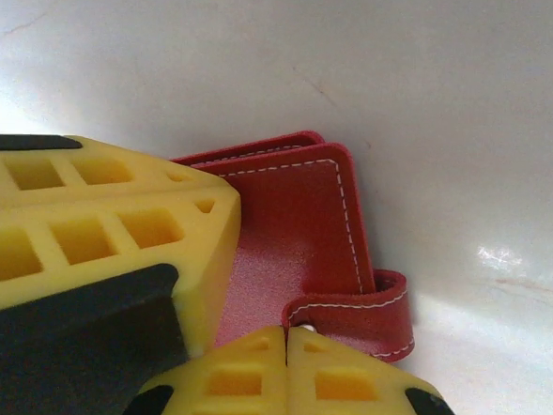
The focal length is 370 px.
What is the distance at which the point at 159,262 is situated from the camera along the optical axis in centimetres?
6.1

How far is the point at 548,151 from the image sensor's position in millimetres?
72

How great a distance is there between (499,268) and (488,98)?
40 millimetres

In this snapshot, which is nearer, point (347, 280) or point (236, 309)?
point (347, 280)

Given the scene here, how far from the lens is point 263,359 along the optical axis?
0.238ft

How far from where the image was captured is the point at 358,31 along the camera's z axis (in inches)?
3.08

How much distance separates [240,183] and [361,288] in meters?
0.041

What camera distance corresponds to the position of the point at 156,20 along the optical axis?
9.9 cm

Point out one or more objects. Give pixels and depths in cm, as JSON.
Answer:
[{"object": "strap", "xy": [360, 316], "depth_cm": 9.3}]

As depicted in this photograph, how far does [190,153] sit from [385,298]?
0.070 meters

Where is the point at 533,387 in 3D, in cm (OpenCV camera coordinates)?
(6.9, 4.8, 9.6)

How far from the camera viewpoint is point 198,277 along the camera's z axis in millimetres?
61

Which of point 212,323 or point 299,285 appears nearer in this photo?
point 212,323

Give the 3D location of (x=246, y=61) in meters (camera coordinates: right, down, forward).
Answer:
(-0.007, -0.036, 0.092)

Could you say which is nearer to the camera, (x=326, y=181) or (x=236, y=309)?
(x=326, y=181)

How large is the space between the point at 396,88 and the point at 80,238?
0.069m

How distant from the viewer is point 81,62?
0.384 feet

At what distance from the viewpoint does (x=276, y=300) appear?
109mm
